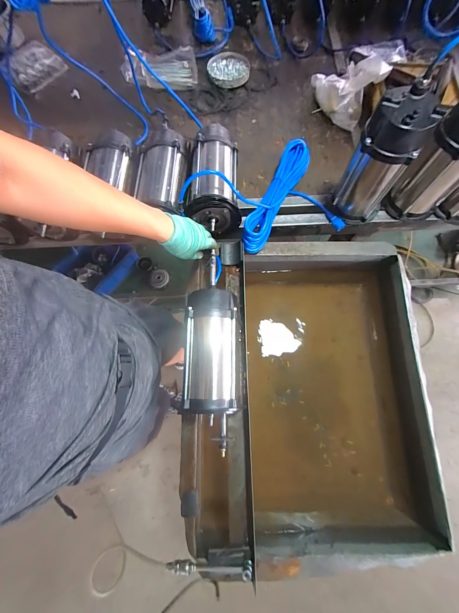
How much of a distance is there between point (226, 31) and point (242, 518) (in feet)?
4.807

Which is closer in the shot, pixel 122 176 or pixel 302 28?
pixel 122 176

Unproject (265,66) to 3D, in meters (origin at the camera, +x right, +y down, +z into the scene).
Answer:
(0.123, -0.800, 0.859)

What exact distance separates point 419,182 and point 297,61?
64.8cm

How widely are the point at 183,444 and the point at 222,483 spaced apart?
0.654 ft

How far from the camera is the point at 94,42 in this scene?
3.408ft

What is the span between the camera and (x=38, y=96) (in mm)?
852

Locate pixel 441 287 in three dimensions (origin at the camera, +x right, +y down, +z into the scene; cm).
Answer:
(122.7, -9.7, 134.9)

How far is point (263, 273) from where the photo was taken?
0.750 meters

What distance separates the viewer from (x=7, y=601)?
2.773 feet

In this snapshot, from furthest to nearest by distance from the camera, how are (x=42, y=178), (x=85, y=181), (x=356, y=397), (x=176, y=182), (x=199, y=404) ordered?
1. (x=356, y=397)
2. (x=176, y=182)
3. (x=199, y=404)
4. (x=85, y=181)
5. (x=42, y=178)

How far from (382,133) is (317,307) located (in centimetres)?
47.7

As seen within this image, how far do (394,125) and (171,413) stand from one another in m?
1.336

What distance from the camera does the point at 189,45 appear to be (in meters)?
0.876

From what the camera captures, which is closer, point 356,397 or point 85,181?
point 85,181

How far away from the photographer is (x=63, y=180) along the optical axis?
34.4 centimetres

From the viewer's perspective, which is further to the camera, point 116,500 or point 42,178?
point 116,500

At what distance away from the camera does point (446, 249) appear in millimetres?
1498

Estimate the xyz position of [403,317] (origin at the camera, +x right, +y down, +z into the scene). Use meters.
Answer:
(0.466, 0.037, 0.621)

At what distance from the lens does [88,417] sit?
0.973 feet

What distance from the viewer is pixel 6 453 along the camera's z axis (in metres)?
0.204

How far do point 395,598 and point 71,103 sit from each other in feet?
8.015

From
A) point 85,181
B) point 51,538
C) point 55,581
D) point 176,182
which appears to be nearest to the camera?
point 85,181
